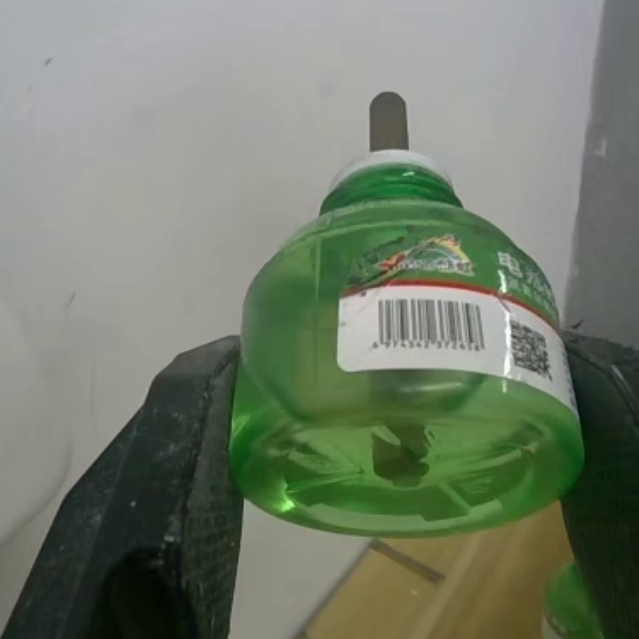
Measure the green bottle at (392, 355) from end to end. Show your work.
Actual size: about 5.8 cm
Edges: (364, 159), (418, 533)
Apparent size = sqrt((418 - 364)^2 + (533 - 159)^2) = 378 px
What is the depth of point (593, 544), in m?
0.077
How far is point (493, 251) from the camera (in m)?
0.082
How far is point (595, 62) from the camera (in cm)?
57.0
